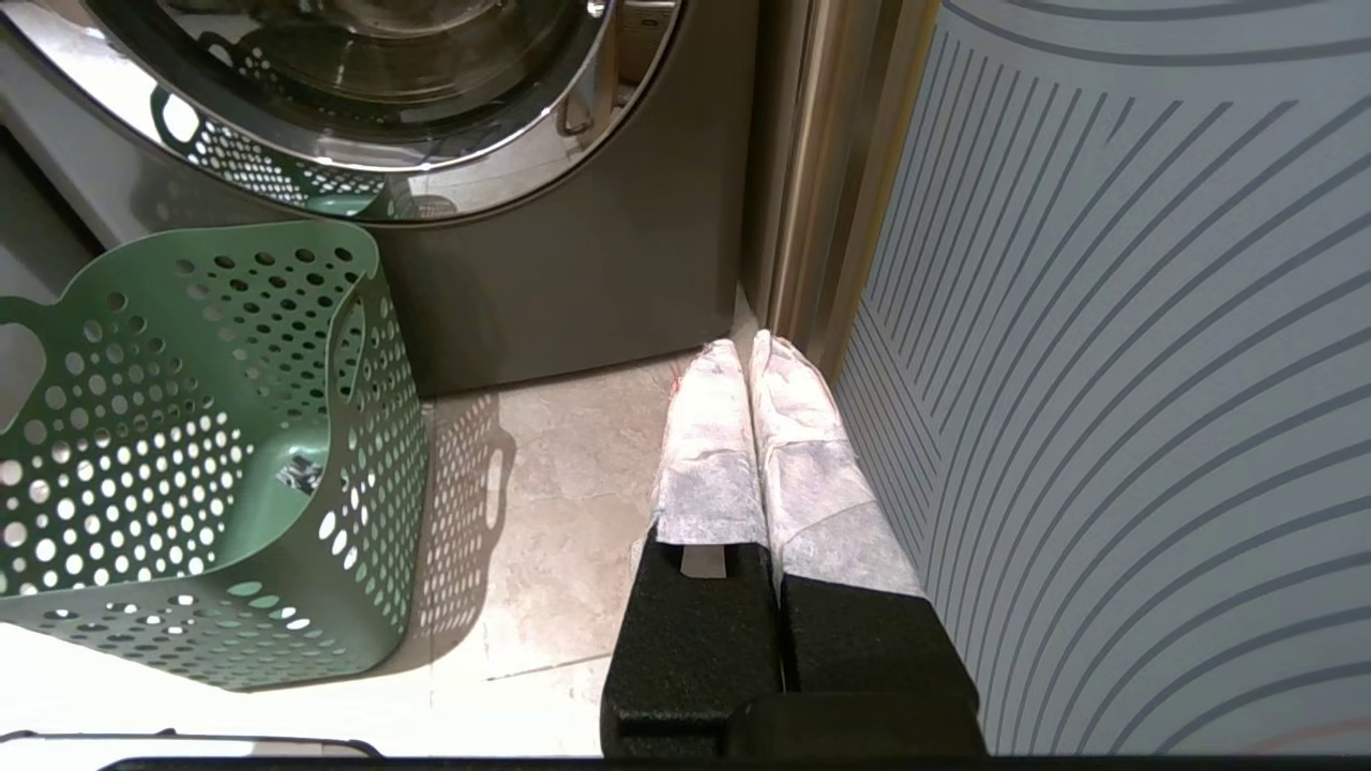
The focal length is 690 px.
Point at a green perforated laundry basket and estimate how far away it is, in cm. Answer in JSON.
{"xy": [216, 448], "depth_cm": 77.1}
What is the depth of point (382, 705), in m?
0.674
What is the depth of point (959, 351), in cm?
32.8
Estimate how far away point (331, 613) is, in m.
0.563
